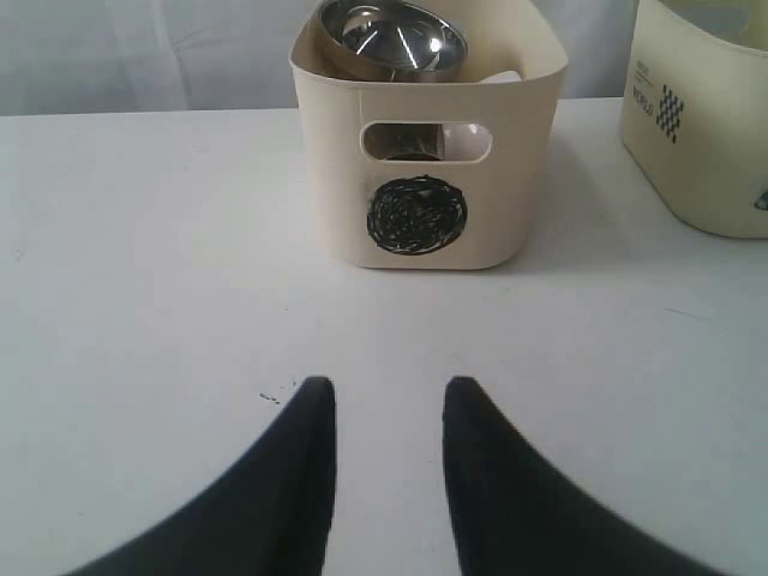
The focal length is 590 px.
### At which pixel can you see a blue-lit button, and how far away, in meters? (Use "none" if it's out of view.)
none

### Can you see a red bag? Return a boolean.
false

